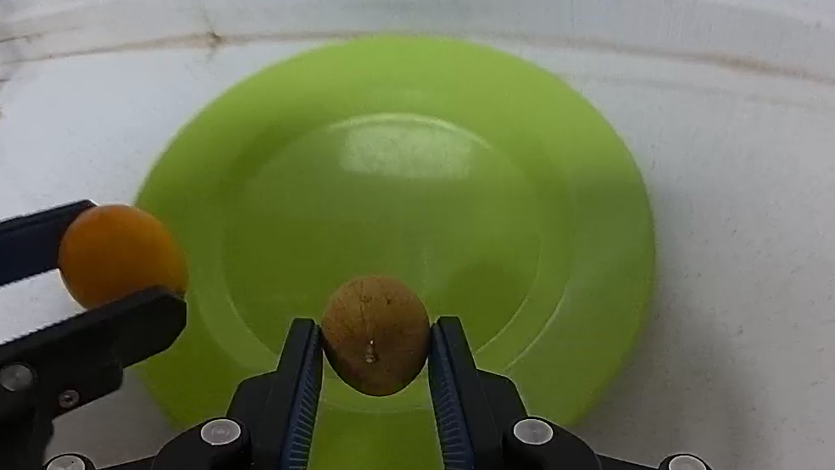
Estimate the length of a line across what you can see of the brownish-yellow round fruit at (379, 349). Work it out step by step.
Physical span ≈ 2.7 cm
Endpoints: (366, 277), (388, 394)
Apparent span = √((388 − 366)² + (394 − 277)²) = 119 px
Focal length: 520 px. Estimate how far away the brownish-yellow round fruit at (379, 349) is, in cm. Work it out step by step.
Distance = focal length × physical span ÷ apparent span = 520 × 2.7 ÷ 119 = 11.8 cm
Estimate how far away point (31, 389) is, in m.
0.086
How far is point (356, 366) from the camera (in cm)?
10.9
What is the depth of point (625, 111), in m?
0.247
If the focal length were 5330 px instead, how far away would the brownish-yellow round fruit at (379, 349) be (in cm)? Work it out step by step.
Distance = focal length × physical span ÷ apparent span = 5330 × 2.7 ÷ 119 = 120.9 cm
